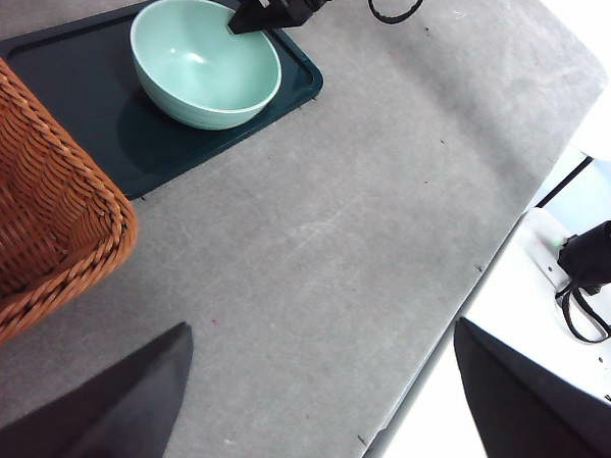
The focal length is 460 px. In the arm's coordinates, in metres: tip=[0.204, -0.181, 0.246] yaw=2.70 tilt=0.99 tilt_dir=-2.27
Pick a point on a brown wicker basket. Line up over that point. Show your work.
Brown wicker basket: pixel (62, 220)
Where the gripper would land: (202, 449)
Gap right in the picture ≈ -0.114 m
Gap up in the picture ≈ 0.126 m
Picture right, in the arm's axes = (cos(yaw), sin(yaw)) = (cos(2.70), sin(2.70)) = (-0.904, 0.427)
Picture up, in the arm's axes = (-sin(yaw), cos(yaw)) = (-0.427, -0.904)
Move = gap right × picture right + gap up × picture up = -0.114 × (-0.904, 0.427) + 0.126 × (-0.427, -0.904) = (0.049, -0.163) m
Target = tip + move = (0.204, -0.181) + (0.049, -0.163) = (0.253, -0.344) m
Distance to move = √(0.049² + (-0.163)²) = 0.170 m
Lined up to begin with (within 0.02 m)? 0.170 ≥ 0.02, so no
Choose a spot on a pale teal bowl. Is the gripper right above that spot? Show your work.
Pale teal bowl: pixel (209, 75)
Where the gripper would land: (202, 449)
Gap right in the picture ≈ -0.041 m
Gap up in the picture ≈ 0.312 m
Picture right, in the arm's axes = (cos(yaw), sin(yaw)) = (cos(2.70), sin(2.70)) = (-0.904, 0.427)
Picture up, in the arm's axes = (-sin(yaw), cos(yaw)) = (-0.427, -0.904)
Move = gap right × picture right + gap up × picture up = -0.041 × (-0.904, 0.427) + 0.312 × (-0.427, -0.904) = (-0.096, -0.300) m
Target = tip + move = (0.204, -0.181) + (-0.096, -0.300) = (0.108, -0.481) m
Distance to move = √((-0.096)² + (-0.300)²) = 0.315 m
Lined up (within 0.02 m)? 0.315 ≥ 0.02, so no
